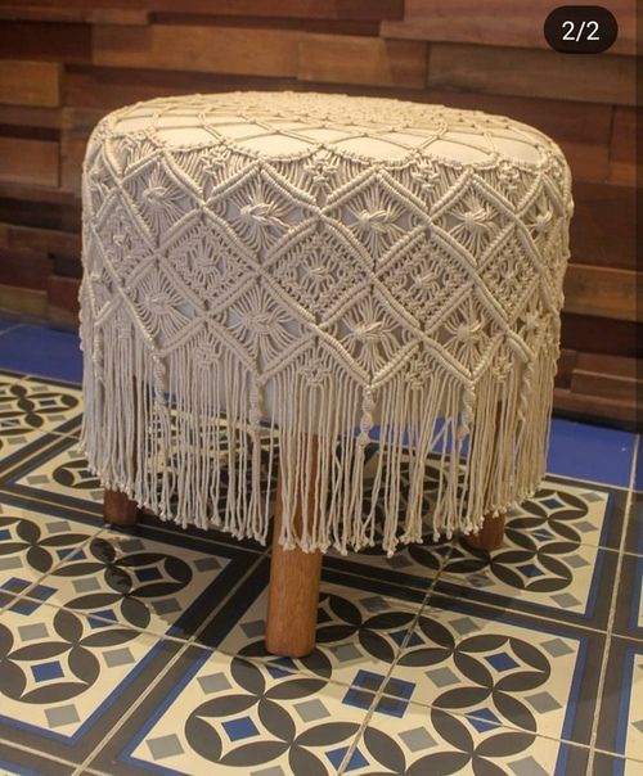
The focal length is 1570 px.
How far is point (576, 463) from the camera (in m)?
1.843
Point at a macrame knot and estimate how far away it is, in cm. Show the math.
Position in the image: (367, 416)
Opposite edges: (363, 446), (369, 388)
Size in the image = √((369 − 363)² + (446 − 388)²) = 58 px
True size ≈ 4.8 cm
Depth = focal length × true size / size in the image = 1570 × 4.8 / 58 = 129.9 cm
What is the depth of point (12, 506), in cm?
161.5
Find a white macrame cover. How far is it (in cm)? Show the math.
Position in the image: (319, 308)
Opposite edges: (80, 297), (558, 324)
Size in the image = √((558 − 80)² + (324 − 297)²) = 479 px
True size ≈ 40.0 cm
Depth = focal length × true size / size in the image = 1570 × 40.0 / 479 = 131.1 cm
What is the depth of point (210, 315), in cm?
129.6
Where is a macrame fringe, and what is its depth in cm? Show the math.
Position in the image: (307, 424)
Opposite edges: (84, 424), (543, 459)
Size in the image = √((543 − 84)² + (459 − 424)²) = 460 px
True size ≈ 39.5 cm
Depth = focal length × true size / size in the image = 1570 × 39.5 / 460 = 134.8 cm
